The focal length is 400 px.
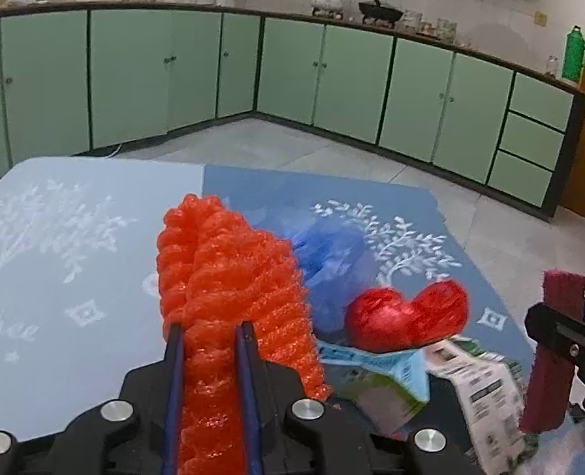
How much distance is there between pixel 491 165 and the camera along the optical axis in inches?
82.16

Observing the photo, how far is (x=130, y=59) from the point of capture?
168.0 cm

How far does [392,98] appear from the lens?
2.245 metres

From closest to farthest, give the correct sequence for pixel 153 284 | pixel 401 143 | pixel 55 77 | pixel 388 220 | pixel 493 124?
pixel 153 284
pixel 388 220
pixel 55 77
pixel 493 124
pixel 401 143

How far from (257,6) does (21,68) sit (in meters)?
2.263

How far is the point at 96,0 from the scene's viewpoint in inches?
60.44

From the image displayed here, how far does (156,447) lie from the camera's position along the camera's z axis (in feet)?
0.212

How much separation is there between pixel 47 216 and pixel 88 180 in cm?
9.6

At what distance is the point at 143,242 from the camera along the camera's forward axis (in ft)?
1.150

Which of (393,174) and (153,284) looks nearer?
(153,284)

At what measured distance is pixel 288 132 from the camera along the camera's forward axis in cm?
255.1

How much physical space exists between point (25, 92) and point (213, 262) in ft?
5.466

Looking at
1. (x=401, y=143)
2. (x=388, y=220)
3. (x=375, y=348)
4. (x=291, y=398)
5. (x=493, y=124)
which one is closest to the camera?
(x=291, y=398)

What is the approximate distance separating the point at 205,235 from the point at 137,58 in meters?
1.941

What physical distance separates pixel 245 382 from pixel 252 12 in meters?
2.736

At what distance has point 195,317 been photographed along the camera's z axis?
0.378 feet

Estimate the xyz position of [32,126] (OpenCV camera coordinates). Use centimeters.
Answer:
(-107.3, -47.8, 137.8)

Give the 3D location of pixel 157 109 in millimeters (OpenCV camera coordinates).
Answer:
(-701, -687, 1959)

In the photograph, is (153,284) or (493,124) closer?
(153,284)

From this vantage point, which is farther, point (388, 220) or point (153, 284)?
point (388, 220)

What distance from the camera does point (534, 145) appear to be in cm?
190.4

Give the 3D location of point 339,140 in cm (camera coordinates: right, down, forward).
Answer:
(31.6, -62.1, 254.1)

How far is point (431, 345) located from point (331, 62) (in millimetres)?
2391
